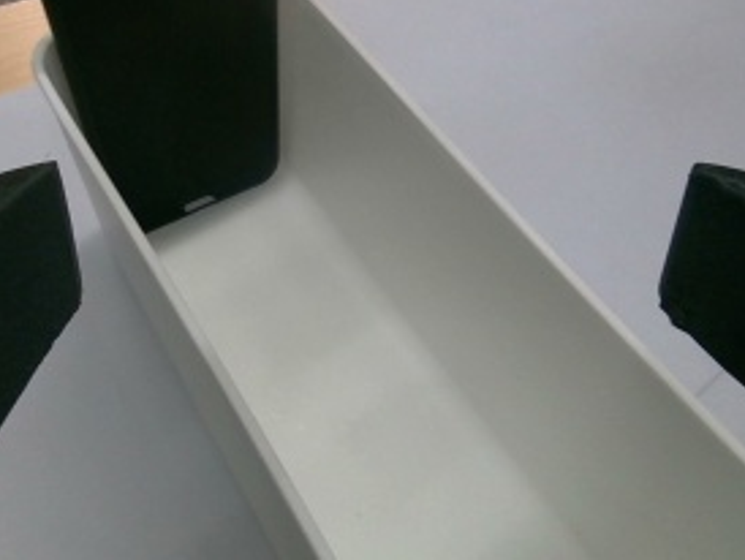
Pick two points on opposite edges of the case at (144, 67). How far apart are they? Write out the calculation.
True span ≈ 7.8 cm
Edges: (63, 69), (275, 66)
Span in pixels = √((275 − 63)² + (69 − 66)²) = 212 px
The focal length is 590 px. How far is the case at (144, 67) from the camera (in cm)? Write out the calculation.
Depth = focal length × true span ÷ span in pixels = 590 × 7.8 ÷ 212 = 21.7 cm
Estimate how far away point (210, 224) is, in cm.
26.0
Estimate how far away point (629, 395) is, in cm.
15.4
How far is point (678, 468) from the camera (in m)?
0.150
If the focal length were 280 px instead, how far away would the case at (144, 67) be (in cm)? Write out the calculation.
Depth = focal length × true span ÷ span in pixels = 280 × 7.8 ÷ 212 = 10.3 cm
